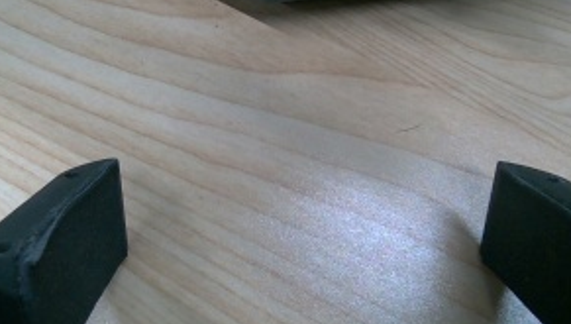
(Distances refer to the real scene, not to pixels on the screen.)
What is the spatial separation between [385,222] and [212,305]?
5.2cm

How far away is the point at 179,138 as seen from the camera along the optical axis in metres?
0.130

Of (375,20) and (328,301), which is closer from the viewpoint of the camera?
(328,301)

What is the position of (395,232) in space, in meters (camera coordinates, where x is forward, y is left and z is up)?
(0.120, -0.030, -0.019)

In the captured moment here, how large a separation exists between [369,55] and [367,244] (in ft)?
0.223

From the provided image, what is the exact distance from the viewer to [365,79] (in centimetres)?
14.5

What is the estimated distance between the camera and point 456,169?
13.0 cm

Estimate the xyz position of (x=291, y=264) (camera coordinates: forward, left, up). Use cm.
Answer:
(11.4, -0.1, -2.7)

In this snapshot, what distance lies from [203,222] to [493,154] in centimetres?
9.0

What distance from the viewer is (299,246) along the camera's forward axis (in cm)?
11.7

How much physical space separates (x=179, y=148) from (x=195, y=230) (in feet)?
0.088

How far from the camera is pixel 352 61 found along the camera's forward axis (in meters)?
0.148

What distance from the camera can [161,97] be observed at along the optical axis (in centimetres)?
13.6

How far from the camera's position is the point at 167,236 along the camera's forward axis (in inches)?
4.48

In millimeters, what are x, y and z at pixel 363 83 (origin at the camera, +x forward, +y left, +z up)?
(144, -26, 26)

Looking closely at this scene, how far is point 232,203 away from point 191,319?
0.032 metres

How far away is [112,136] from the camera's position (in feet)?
0.421

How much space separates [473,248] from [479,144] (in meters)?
0.036

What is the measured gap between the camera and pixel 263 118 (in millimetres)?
135
